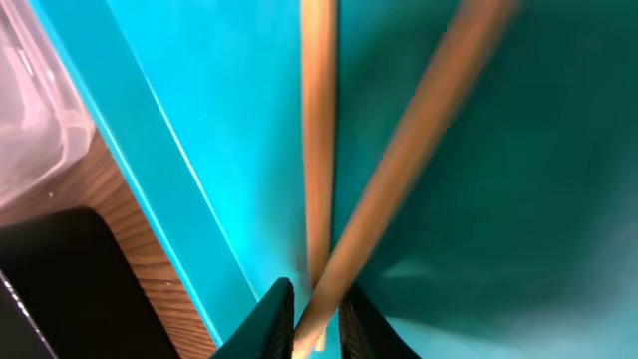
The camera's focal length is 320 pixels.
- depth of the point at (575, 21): 55 mm
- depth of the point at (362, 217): 83 mm
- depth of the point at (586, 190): 63 mm
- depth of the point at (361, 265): 89 mm
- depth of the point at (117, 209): 156 mm
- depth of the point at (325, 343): 111 mm
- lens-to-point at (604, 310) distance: 69 mm
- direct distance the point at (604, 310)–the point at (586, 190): 28 mm
